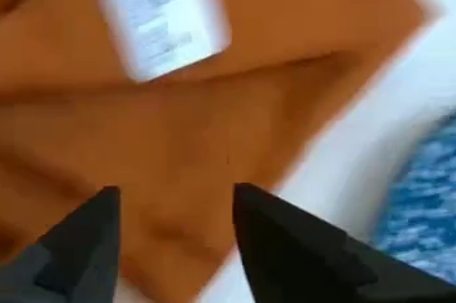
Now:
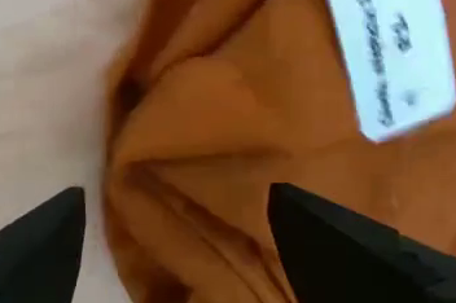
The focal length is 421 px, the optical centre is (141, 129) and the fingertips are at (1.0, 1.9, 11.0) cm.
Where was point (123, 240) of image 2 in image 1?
out of view
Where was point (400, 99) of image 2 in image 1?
[179, 39]
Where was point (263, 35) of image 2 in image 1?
out of view
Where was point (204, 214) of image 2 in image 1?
[12, 158]
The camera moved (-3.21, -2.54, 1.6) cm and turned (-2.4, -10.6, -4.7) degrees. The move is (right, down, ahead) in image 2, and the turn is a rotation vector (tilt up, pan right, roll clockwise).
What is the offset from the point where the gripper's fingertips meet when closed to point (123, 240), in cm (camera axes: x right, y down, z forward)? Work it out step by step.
Match in image 1: out of view, so can't triangulate
Estimated depth ≈ 13.6 cm
Right of the camera = (x − centre x) × depth / focal length = (123 − 141) × 13.6 / 421 = -0.6 cm
Down from the camera = (y − centre y) × depth / focal length = (240 − 129) × 13.6 / 421 = 3.6 cm
From the fingertips = (right, down, depth) − fingertips = (-0.6, 3.6, 13.6) − (1.0, 1.9, 11.0) = (-1.6, 1.7, 2.6) cm
Is that point where the fingertips would close? no
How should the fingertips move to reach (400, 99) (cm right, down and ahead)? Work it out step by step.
Match in image 1: (179, 39)
Lens distortion: small
Corrected for the turn = (179, 39) rotated by (2.4, 10.6, 4.7) degrees = (269, 24)
Shift in x = 269 − 400 = -131 px
Pixels from centre = 269 − 141 = 128 px
Depth = (focal length × move right − pixels from centre × move ahead) / shift = (421 × (-3.21) − 128 × 1.6) / (-131) = (-1351.41 − 204.8) / (-131) = -1556.21 / (-131) = 11.9 cm
Right of the camera = (x − centre x) × depth / focal length = (400 − 141) × 11.9 / 421 = 7.3 cm
Down from the camera = (y − centre y) × depth / focal length = (99 − 129) × 11.9 / 421 = -0.8 cm
From the fingertips = (right, down, depth) − fingertips = (7.3, -0.8, 11.9) − (1.0, 1.9, 11.0) = (6.3, -2.7, 0.9) cm
Is that point where the fingertips would close? no
